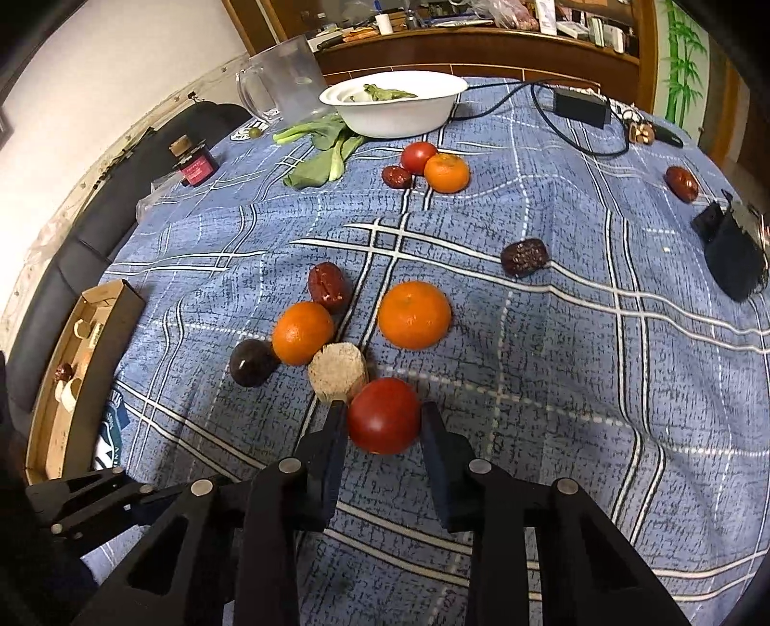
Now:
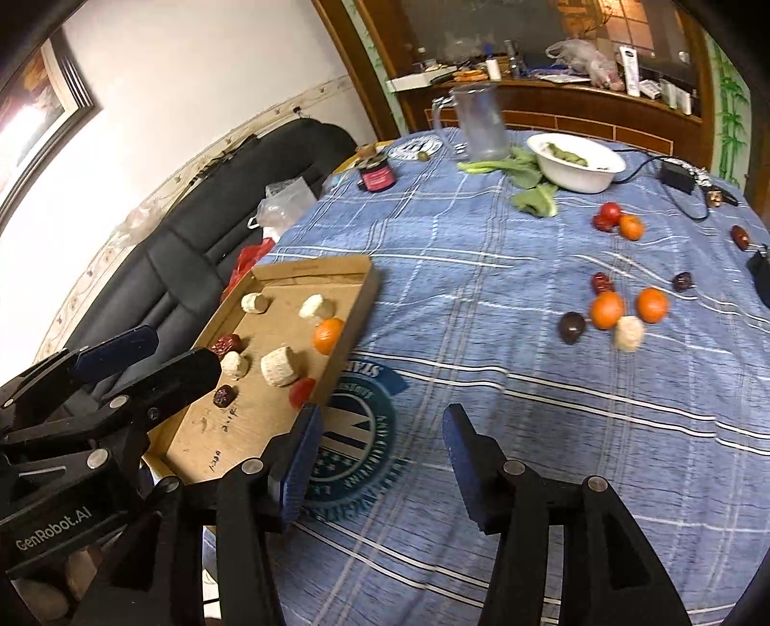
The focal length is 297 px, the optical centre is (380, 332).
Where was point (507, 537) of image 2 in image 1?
on the gripper
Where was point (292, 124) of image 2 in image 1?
[187, 112]
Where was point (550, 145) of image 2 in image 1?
[367, 87]
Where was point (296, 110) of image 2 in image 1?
[191, 95]
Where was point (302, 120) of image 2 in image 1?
[197, 105]
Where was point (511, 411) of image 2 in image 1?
[180, 466]
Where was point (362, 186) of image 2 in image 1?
[185, 181]
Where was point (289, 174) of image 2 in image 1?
hidden
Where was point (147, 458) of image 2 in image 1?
[29, 472]
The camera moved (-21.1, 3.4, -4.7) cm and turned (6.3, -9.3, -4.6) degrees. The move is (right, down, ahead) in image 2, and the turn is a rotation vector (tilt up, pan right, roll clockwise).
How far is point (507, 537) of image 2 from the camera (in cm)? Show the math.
Same point in image 1: it moves with the camera, so can't triangulate
Depth by eye ≈ 5.0 cm
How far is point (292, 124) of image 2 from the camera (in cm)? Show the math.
Same point in image 1: (187, 112)
Lens distortion: too large to triangulate
Depth by eye ≈ 107.2 cm
